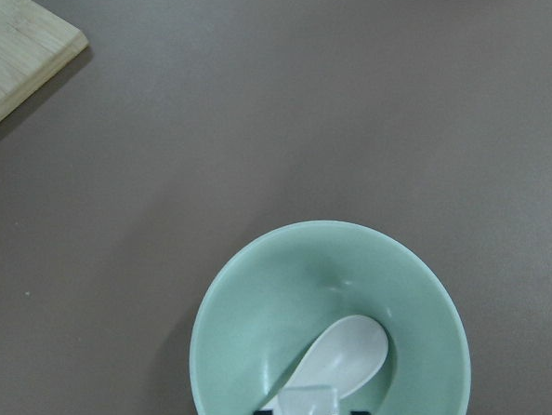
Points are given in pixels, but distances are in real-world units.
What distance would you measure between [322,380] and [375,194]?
13.0 cm

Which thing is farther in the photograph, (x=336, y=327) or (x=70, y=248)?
(x=70, y=248)

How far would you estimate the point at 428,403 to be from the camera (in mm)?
210

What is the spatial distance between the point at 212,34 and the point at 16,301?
26.7cm

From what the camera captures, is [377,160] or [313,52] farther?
[313,52]

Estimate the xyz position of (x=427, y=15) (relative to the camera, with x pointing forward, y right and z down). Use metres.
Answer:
(0.368, 0.131, -0.166)

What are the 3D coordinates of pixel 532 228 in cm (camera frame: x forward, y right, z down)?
(28.2, 16.7, 1.4)

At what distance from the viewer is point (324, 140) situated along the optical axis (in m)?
0.33

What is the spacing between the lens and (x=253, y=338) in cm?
25.5

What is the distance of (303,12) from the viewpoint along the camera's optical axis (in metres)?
0.39

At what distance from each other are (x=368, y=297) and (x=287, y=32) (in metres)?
0.24

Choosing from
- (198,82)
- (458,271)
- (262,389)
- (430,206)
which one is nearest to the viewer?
(262,389)

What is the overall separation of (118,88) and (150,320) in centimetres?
20.4

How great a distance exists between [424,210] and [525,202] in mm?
67

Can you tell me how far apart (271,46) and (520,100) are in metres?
0.20

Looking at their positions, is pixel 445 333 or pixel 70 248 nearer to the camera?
pixel 445 333

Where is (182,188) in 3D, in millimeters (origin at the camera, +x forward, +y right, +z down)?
(321, -70, -14)

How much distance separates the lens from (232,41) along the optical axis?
14.92 inches

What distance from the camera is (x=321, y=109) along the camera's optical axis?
13.33 inches

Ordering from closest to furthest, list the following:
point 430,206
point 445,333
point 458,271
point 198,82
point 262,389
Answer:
point 445,333
point 262,389
point 458,271
point 430,206
point 198,82

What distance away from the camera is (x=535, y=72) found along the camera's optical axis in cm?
33.3

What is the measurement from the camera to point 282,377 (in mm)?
250

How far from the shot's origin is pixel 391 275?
0.24m
